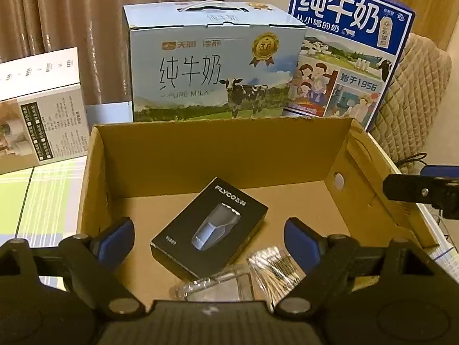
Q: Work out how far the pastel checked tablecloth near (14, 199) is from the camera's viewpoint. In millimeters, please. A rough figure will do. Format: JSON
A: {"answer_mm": 382}
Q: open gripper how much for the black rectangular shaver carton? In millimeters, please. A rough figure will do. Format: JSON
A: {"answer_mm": 89}
